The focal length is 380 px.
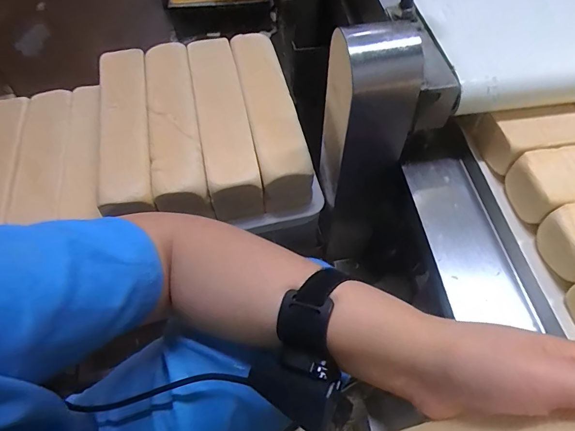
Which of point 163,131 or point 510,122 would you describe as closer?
point 510,122

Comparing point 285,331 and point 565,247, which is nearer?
point 285,331

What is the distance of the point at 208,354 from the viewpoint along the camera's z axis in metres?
0.330

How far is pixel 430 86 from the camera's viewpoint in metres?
0.420

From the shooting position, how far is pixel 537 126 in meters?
0.453

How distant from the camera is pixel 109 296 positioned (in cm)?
25.7

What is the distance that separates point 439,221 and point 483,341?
25.9 centimetres

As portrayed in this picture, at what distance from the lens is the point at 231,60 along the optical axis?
735mm

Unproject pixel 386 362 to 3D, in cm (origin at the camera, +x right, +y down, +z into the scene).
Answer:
(5.9, 8.9, 23.0)

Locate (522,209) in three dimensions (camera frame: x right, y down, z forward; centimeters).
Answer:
(26.5, -0.6, 43.0)

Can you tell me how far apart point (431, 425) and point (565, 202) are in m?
0.295

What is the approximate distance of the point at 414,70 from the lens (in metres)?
0.401

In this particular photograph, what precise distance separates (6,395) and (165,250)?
0.459 ft

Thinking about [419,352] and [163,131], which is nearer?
[419,352]

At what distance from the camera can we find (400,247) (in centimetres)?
60.6

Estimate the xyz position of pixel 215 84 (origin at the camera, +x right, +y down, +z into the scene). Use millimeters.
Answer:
(-140, -256, 747)

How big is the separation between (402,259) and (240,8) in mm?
2201

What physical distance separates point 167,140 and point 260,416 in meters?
0.408

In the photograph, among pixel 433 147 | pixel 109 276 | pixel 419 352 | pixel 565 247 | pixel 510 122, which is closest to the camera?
pixel 419 352

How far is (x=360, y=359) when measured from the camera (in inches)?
9.49

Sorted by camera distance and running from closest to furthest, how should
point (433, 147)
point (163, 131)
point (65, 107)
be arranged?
point (433, 147) → point (163, 131) → point (65, 107)

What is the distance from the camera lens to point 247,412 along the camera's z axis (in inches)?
13.10
